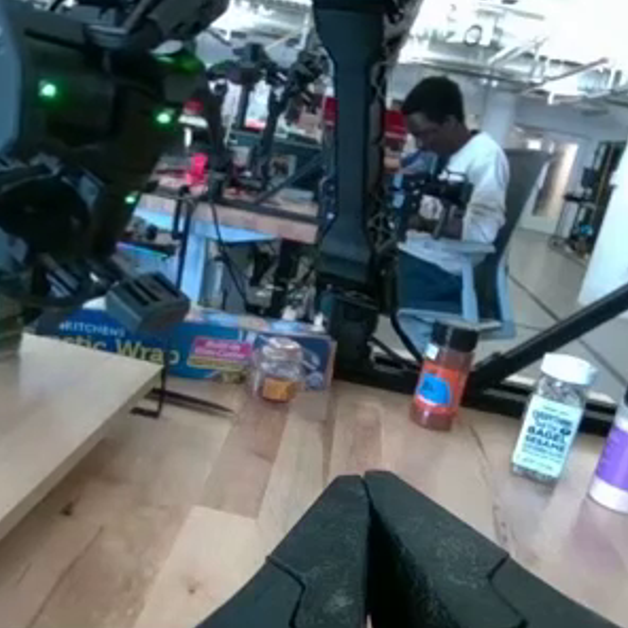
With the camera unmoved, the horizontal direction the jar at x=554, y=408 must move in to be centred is left.
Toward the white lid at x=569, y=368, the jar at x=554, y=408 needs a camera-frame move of 1.3 centimetres to the right, 3.4 centimetres up and 0.1 centimetres back.
